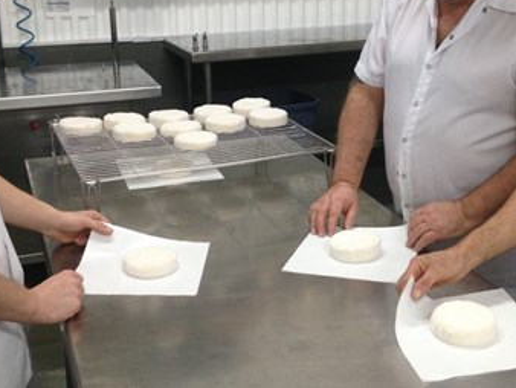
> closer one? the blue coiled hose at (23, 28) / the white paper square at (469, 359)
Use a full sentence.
Between the blue coiled hose at (23, 28) and the white paper square at (469, 359), the one more in the foreground is the white paper square.
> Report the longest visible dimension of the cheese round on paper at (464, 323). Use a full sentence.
The longest visible dimension of the cheese round on paper at (464, 323) is 12 cm.
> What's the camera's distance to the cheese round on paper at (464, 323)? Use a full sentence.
From where the picture was taken, the cheese round on paper at (464, 323) is about 190 cm away.
